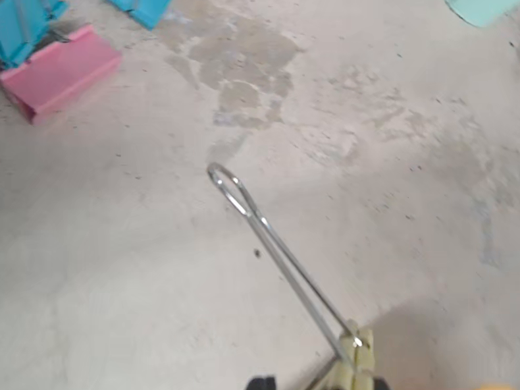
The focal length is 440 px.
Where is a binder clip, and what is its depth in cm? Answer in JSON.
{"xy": [62, 69], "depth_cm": 21.4}
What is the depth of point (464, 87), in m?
0.42
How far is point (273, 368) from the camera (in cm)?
24.1
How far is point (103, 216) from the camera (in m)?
0.22
